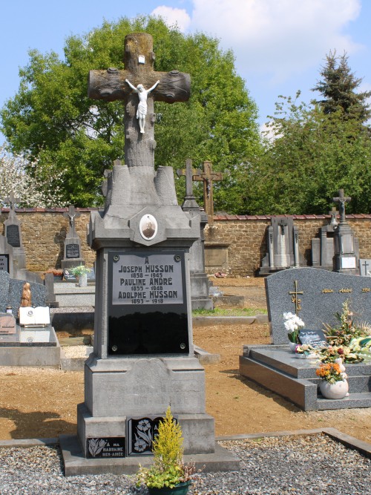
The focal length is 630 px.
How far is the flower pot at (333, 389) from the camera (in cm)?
700.8
